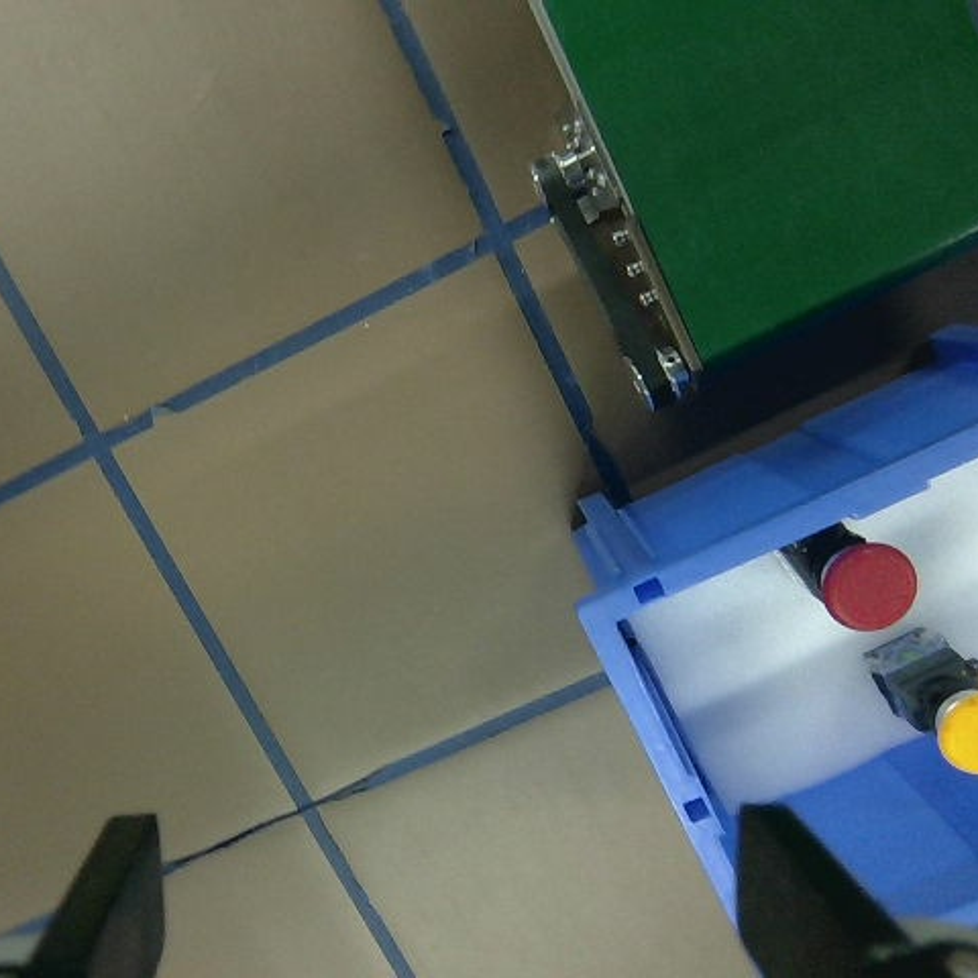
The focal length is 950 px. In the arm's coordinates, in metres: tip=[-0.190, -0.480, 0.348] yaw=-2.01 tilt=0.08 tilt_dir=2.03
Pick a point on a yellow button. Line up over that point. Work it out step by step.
Yellow button: at (976, 724)
Where the gripper would land: (429, 482)
Gap right in the image: about 0.233 m
Gap up in the image: about -0.092 m
Image right, in the arm's axes = (cos(yaw), sin(yaw)) = (cos(-2.01), sin(-2.01)) = (-0.425, -0.905)
Image up, in the arm's axes = (-sin(yaw), cos(yaw)) = (0.905, -0.425)
Move = gap right * image right + gap up * image up = 0.233 * (-0.425, -0.905) + (-0.092) * (0.905, -0.425) = (-0.182, -0.172) m
New position = tip + move = (-0.190, -0.480) + (-0.182, -0.172) = (-0.372, -0.652) m
Length of the move = sqrt((-0.182)^2 + (-0.172)^2) = 0.250 m
Lined up before the move (within 0.02 m)? 0.250 >= 0.02, so no
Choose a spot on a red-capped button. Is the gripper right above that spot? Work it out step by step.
Red-capped button: at (868, 579)
Where the gripper would land: (429, 482)
Gap right in the image: about 0.181 m
Gap up in the image: about -0.025 m
Image right, in the arm's axes = (cos(yaw), sin(yaw)) = (cos(-2.01), sin(-2.01)) = (-0.425, -0.905)
Image up, in the arm's axes = (-sin(yaw), cos(yaw)) = (0.905, -0.425)
Move = gap right * image right + gap up * image up = 0.181 * (-0.425, -0.905) + (-0.025) * (0.905, -0.425) = (-0.100, -0.153) m
New position = tip + move = (-0.190, -0.480) + (-0.100, -0.153) = (-0.290, -0.633) m
Length of the move = sqrt((-0.100)^2 + (-0.153)^2) = 0.183 m
Lined up (within 0.02 m)? 0.183 >= 0.02, so no
